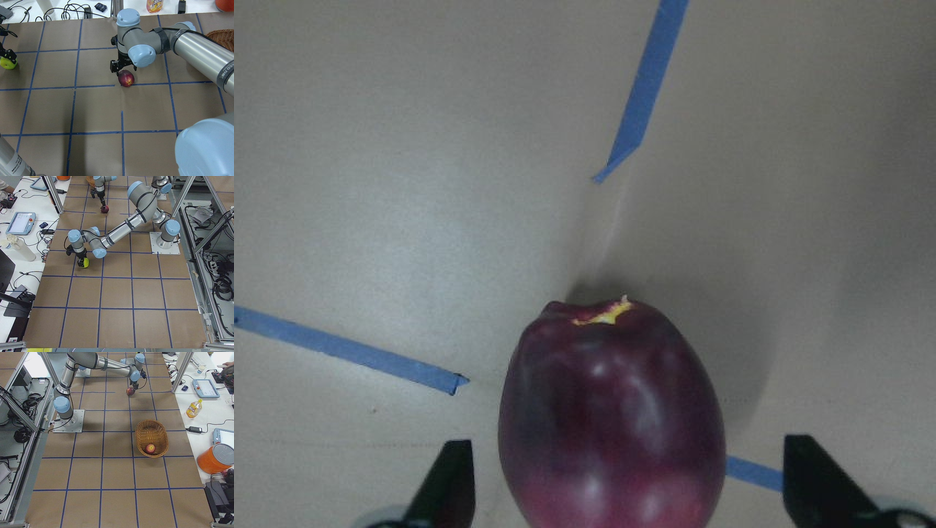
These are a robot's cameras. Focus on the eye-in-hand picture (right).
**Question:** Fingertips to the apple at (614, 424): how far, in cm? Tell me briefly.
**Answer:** Roughly 1.2 cm.

